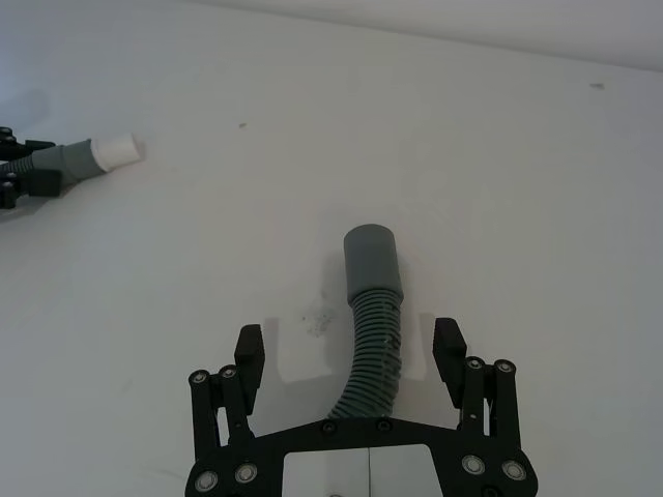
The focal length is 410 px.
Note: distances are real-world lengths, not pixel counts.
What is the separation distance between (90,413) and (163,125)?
21.1cm

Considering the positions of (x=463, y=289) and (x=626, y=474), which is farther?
(x=463, y=289)

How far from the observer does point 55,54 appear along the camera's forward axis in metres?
0.39

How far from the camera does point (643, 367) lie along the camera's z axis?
19.2 cm

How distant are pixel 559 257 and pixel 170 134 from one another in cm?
27.4

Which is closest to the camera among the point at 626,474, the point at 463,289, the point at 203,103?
the point at 626,474

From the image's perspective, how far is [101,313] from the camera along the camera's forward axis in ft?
0.71

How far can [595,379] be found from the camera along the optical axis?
19.0 cm

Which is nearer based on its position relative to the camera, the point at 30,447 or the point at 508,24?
the point at 30,447

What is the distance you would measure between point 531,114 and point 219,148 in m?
0.22

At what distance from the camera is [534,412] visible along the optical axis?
18.4 cm

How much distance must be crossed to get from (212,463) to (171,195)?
0.20 metres

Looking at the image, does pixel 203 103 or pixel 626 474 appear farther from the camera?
pixel 203 103

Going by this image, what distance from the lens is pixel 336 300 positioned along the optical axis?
21.4cm

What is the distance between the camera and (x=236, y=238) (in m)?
0.23

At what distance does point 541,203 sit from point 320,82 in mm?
185

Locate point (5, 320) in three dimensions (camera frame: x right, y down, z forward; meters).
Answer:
(-0.180, 0.039, 0.221)

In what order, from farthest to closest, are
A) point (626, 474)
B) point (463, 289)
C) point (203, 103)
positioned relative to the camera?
point (203, 103), point (463, 289), point (626, 474)

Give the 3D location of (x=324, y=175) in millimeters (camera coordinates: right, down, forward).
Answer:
(-6, -47, 260)

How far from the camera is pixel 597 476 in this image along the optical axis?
169 mm

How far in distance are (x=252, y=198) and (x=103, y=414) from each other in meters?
0.14

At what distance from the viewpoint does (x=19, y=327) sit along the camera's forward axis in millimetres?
218

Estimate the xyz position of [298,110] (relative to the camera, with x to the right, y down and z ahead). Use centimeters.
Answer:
(-2.6, -10.2, 30.1)
